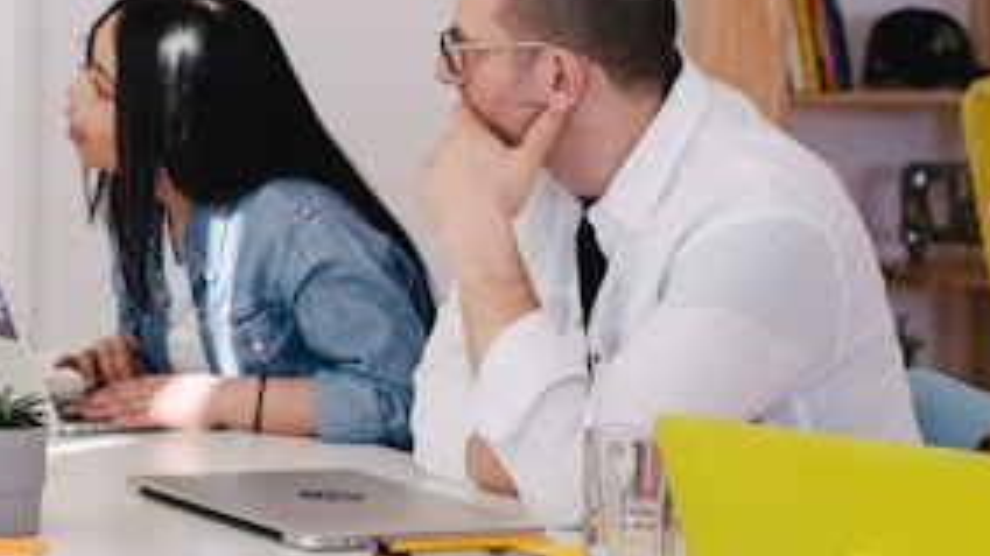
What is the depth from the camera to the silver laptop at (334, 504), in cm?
279.5
